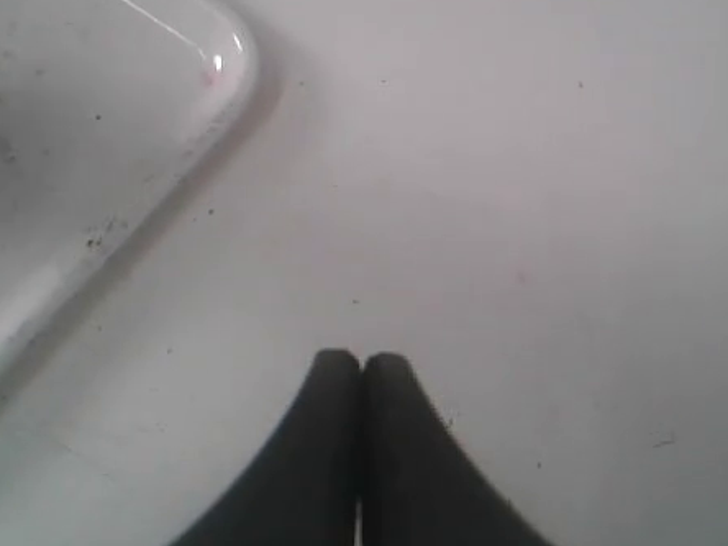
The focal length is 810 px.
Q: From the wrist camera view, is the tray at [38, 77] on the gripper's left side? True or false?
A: true
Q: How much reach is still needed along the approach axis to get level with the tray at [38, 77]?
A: 0.173 m
